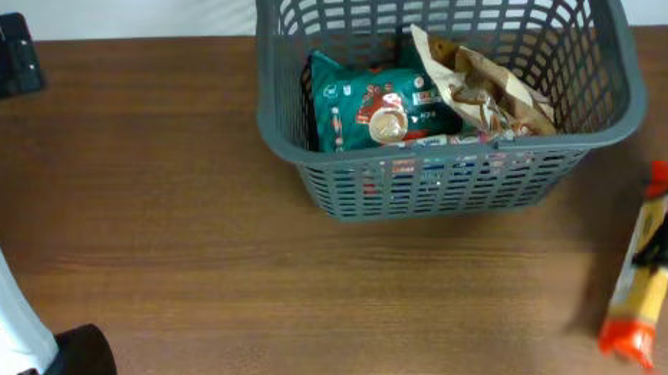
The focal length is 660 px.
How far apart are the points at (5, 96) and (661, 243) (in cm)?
72.4
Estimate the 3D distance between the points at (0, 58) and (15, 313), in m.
0.246
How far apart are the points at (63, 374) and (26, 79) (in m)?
0.291
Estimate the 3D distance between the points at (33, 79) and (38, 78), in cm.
0.4
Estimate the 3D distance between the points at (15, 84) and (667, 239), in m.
0.719
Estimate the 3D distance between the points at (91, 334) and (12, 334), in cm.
9.2
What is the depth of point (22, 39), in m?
0.579
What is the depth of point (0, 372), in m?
0.433
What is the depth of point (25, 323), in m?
0.449
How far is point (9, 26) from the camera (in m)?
0.579
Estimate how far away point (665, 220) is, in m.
0.812
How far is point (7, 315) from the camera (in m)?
0.434
